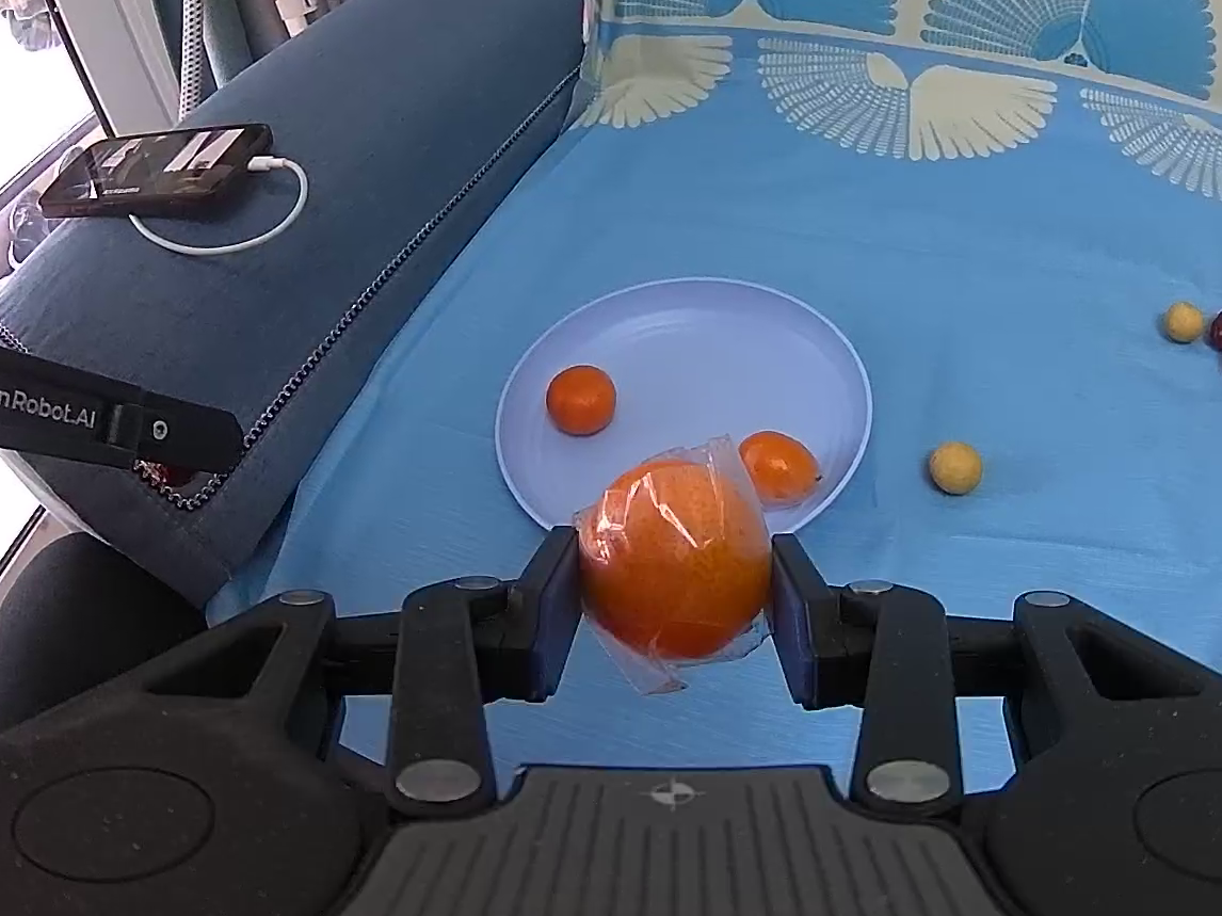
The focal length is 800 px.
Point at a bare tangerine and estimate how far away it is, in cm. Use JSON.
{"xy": [578, 396], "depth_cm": 43.0}
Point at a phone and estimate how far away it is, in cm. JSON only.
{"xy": [181, 170], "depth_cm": 39.2}
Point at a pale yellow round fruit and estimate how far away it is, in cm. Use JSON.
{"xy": [958, 468], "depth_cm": 38.2}
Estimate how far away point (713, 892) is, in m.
0.045
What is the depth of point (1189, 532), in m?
0.344
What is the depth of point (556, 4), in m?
0.673
